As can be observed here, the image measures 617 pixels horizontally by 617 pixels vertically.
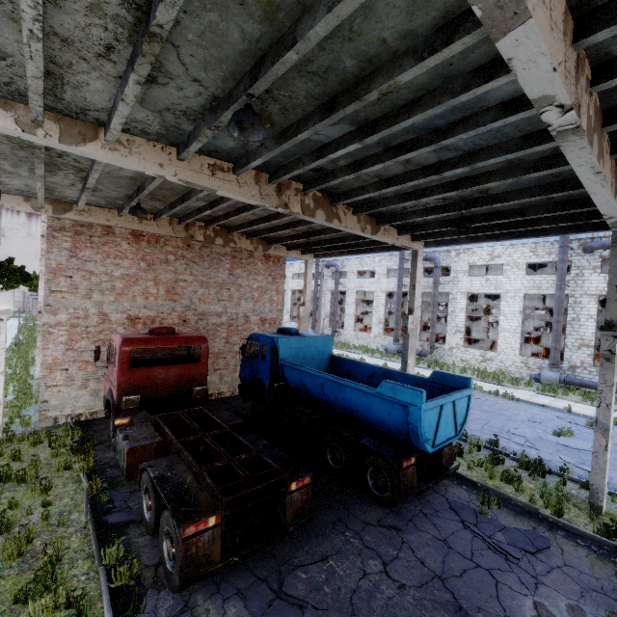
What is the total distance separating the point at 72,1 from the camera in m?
3.17

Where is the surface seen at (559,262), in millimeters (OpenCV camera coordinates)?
(18393, -3354, 22594)

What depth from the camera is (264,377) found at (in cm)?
1209

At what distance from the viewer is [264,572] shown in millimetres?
5871

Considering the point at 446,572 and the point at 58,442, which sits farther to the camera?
the point at 58,442

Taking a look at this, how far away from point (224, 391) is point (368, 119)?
14029 millimetres

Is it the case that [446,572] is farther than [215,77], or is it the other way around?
[446,572]

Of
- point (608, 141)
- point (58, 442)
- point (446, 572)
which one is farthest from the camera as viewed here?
point (58, 442)

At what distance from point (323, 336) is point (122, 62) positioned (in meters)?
10.5

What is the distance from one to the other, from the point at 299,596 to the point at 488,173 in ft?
30.2

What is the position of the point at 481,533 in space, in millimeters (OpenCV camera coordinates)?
(4058, 5279, 7234)

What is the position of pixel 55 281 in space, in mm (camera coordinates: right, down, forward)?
(-9261, -970, 11289)

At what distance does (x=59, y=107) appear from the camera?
5.06 meters

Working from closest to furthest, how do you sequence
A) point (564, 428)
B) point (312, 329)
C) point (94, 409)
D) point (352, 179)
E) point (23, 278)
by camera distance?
point (352, 179)
point (94, 409)
point (564, 428)
point (312, 329)
point (23, 278)

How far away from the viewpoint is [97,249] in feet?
39.5

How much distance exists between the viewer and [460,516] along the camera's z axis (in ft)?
25.6

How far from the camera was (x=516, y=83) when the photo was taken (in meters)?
4.41

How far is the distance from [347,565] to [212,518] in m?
2.99

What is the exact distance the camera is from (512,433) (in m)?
13.2

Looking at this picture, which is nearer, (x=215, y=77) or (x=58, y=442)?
(x=215, y=77)

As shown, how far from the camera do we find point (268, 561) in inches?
241

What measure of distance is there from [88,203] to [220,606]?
12342 mm

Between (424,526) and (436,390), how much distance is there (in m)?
3.66
